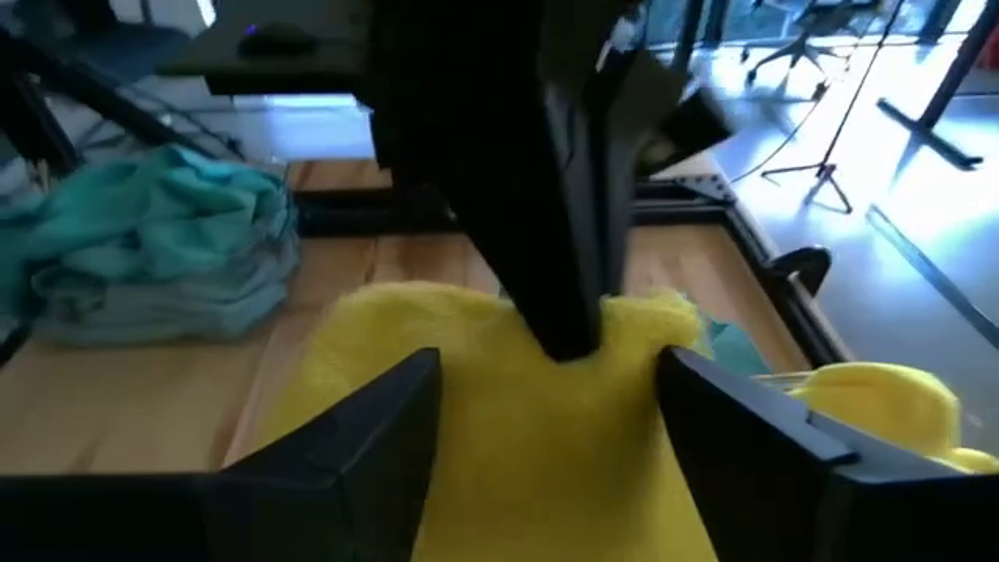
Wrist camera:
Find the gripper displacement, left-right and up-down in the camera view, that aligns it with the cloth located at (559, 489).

0in right, 1in down

